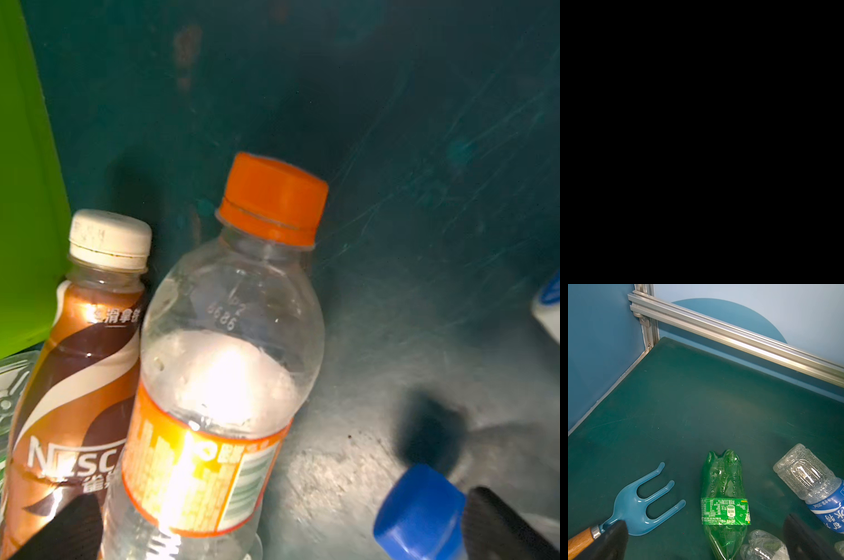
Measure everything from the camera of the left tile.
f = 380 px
Measured sideways from the fingers, the position of the orange-capped bottle located at 224,366 is 0.01 metres to the left.
Measured sideways from the fingers, the position of the brown coffee bottle located at 73,383 is 0.08 metres to the left.
The approach depth from the fingertips to the brown coffee bottle located at 73,383 is about 0.06 metres.
The orange-capped bottle located at 224,366 is at a depth of 0.11 metres.
